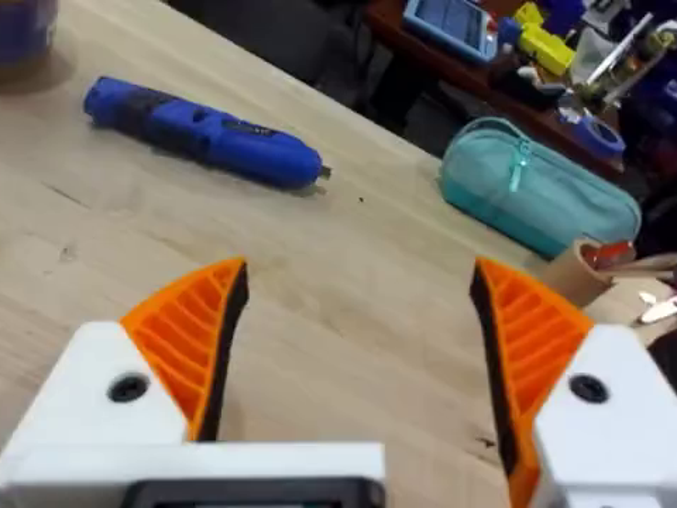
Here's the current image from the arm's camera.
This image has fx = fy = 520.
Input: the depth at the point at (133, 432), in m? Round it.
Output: 0.11 metres.
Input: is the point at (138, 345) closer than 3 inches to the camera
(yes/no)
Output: No.
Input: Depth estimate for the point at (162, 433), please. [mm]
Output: 110 millimetres.
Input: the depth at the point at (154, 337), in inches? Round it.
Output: 6 inches.
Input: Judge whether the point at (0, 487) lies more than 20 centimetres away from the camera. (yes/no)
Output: No.
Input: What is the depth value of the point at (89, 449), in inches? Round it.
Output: 4 inches.
